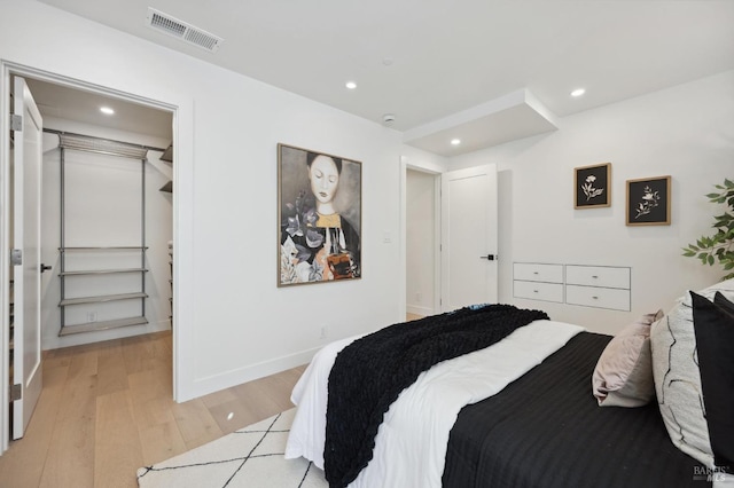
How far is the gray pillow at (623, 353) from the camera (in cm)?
110.0
